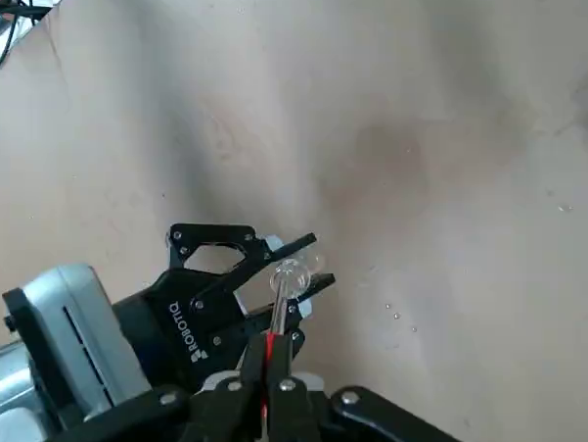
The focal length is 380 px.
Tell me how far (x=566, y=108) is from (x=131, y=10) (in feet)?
1.584

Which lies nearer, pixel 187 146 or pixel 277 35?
pixel 277 35

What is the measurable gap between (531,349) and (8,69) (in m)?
0.803

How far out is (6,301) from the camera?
0.146 meters

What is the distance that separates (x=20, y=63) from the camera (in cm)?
57.8

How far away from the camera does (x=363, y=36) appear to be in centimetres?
35.7

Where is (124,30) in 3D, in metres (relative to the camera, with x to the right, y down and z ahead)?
(-0.216, -0.242, 0.478)

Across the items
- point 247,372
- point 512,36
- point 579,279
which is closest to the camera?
point 247,372

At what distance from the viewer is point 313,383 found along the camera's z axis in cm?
12.3

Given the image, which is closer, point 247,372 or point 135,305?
point 247,372

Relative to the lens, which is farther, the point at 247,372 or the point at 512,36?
the point at 512,36

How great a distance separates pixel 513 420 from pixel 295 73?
418 millimetres

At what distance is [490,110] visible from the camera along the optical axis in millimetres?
326

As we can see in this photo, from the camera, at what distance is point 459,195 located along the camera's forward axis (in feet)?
1.160

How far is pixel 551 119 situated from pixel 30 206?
2.457 feet

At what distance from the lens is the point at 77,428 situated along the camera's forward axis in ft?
0.296

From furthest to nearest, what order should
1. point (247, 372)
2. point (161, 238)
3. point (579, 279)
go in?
point (161, 238), point (579, 279), point (247, 372)

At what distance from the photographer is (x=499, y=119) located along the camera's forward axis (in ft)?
1.066

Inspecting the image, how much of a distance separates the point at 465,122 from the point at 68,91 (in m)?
0.532

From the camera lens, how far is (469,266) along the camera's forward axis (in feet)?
1.196

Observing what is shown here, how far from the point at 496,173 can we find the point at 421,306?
0.151 meters

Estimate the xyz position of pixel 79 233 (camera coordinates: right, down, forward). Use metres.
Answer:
(-0.345, 0.021, 0.606)

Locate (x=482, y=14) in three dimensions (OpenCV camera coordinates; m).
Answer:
(0.157, -0.172, 0.312)
